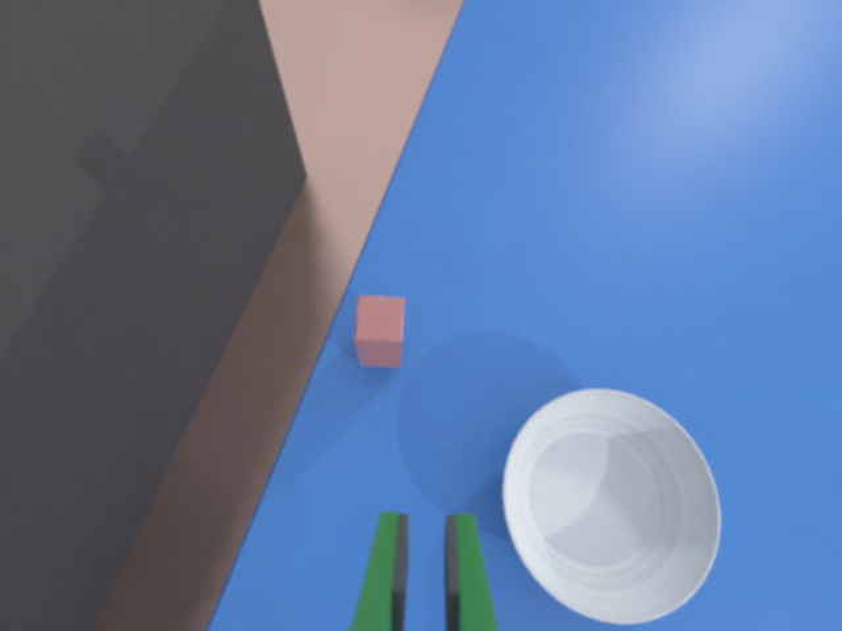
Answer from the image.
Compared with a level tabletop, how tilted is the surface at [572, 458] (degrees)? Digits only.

0

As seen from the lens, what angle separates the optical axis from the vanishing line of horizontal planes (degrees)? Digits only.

71

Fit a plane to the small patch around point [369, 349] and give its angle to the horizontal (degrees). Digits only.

90

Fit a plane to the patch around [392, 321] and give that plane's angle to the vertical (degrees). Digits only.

90

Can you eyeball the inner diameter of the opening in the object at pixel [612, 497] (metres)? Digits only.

0.115

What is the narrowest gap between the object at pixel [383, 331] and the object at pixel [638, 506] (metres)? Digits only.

0.079

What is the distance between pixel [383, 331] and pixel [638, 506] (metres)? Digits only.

0.184

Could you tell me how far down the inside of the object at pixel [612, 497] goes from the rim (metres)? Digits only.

0.031

